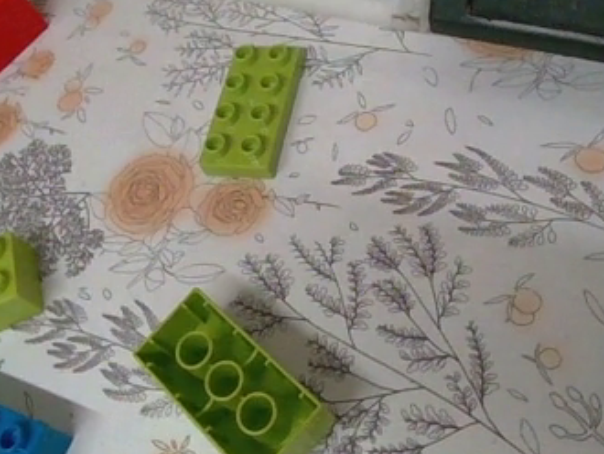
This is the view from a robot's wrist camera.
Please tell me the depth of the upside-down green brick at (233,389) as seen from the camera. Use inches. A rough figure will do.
10 in
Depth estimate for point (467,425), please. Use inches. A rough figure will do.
9 in
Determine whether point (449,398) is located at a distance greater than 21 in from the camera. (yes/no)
no
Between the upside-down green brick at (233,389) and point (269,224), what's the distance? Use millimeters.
68 mm
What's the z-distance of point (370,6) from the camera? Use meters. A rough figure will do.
0.28 m
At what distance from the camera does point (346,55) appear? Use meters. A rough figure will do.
0.32 m
